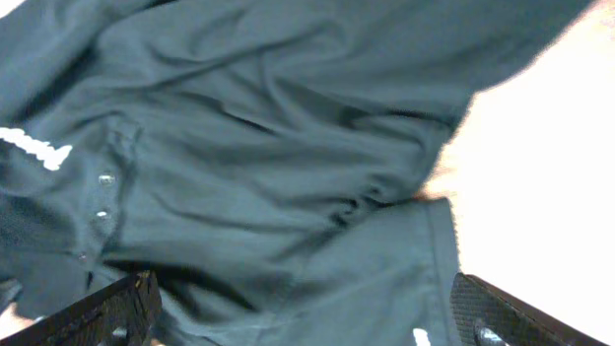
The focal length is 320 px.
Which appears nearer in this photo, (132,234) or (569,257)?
(569,257)

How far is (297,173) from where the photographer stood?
224 mm

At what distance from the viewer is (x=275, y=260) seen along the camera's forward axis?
242 millimetres

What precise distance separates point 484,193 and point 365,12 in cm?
13.9

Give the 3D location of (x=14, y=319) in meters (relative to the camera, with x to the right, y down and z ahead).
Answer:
(-0.269, 0.135, 0.290)

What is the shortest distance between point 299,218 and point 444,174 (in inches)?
4.04

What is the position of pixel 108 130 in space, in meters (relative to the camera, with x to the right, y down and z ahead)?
(-0.154, -0.033, 0.245)

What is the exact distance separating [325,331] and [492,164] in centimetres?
16.7

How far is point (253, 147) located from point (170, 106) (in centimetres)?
7.1

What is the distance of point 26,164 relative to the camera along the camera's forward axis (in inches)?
10.15

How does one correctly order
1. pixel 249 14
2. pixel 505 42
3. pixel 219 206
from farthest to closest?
pixel 219 206 > pixel 249 14 > pixel 505 42

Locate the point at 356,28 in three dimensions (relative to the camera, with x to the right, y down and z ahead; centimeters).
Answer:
(3.1, -9.3, 20.5)

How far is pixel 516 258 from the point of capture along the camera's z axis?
20.6 cm

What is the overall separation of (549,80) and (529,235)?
95mm

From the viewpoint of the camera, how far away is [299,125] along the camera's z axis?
0.219m

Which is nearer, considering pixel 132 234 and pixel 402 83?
pixel 402 83

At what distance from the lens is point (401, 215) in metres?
0.219

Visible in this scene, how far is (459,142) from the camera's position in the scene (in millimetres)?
203

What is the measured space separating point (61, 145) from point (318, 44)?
218mm

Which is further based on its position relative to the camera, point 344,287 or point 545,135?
point 344,287

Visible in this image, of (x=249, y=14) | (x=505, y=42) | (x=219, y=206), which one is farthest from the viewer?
(x=219, y=206)

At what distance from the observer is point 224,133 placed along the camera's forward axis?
234 mm

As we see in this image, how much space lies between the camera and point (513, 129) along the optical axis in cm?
19.5
